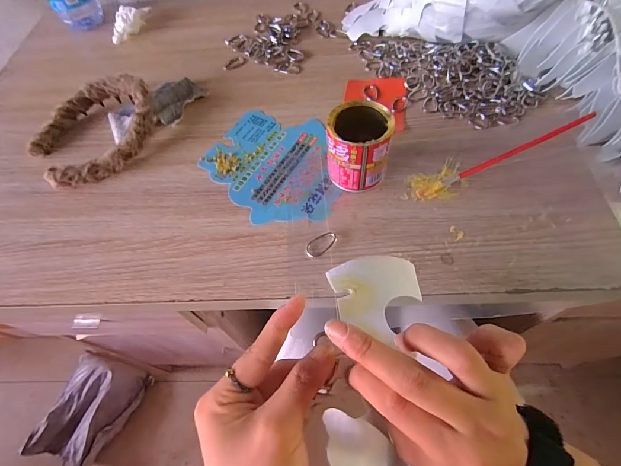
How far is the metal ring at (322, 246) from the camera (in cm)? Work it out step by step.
Endpoints: (305, 254), (336, 235)
True size ≈ 3.6 cm
Size in the image = √((336 − 305)² + (254 − 235)²) = 36 px
Focal length ≈ 330 px
Depth = focal length × true size ÷ size in the image = 330 × 3.6 ÷ 36 = 33.0 cm
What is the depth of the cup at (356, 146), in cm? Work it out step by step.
Endpoints: (360, 100), (360, 192)
True size ≈ 9.6 cm
Size in the image = 192 − 100 = 92 px
Depth = focal length × true size ÷ size in the image = 330 × 9.6 ÷ 92 = 34.4 cm
